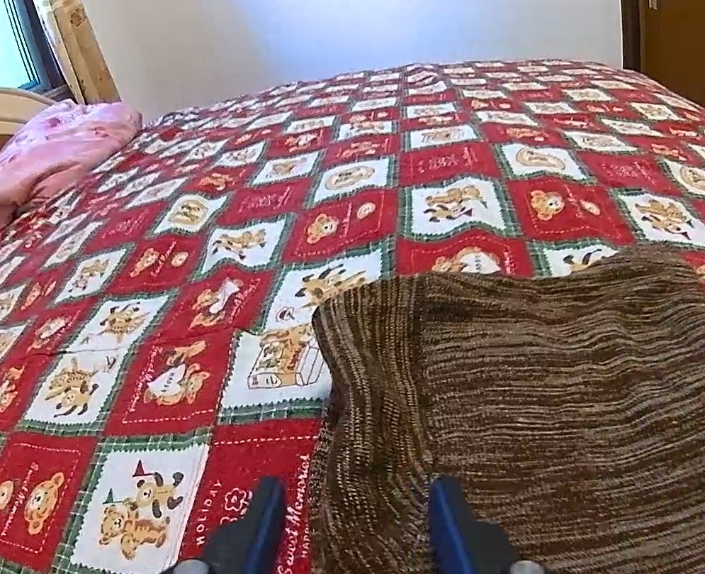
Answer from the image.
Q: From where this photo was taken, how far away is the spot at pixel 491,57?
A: 183.5 cm
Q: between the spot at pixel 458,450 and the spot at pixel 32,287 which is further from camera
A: the spot at pixel 32,287
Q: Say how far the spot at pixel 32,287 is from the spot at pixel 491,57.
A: 207.1 cm
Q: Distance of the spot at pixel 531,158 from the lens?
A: 40.4 cm
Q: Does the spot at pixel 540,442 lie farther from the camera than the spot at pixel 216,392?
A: no
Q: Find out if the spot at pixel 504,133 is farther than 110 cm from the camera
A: no
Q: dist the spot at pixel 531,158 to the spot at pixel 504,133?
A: 8.3 cm
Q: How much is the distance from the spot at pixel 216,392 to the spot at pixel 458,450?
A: 14.9 cm
